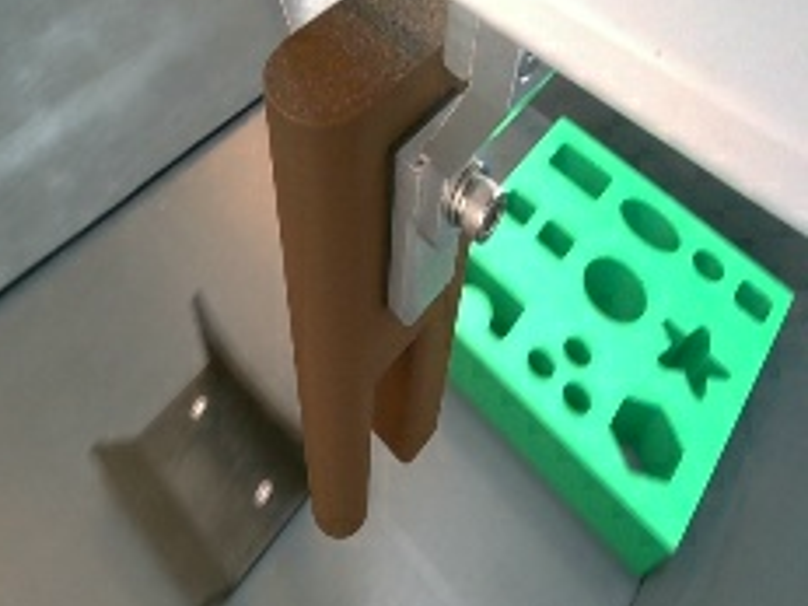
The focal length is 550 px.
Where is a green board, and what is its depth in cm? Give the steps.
Pixel: (606, 334)
Edge pixels: (524, 451), (702, 221)
Size in pixels = sqrt((702 - 524)^2 + (451 - 221)^2) = 291 px
True size: about 23.5 cm
Distance from the camera = focal length * true size / size in pixels = 550 * 23.5 / 291 = 44.4 cm
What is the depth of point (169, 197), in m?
0.53
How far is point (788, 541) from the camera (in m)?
0.35
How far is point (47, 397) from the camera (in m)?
0.44
